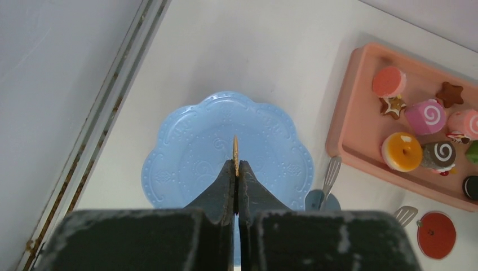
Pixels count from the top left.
depth of the orange-topped pastry at (402, 152)
(in m) Just the number.

0.421

Can I get the width of the orange-topped pastry at (402, 152)? (in m) Just the number.

0.070

Give the depth of the pink tray at (361, 128) relative to the camera. (in m) Just the number.

0.454

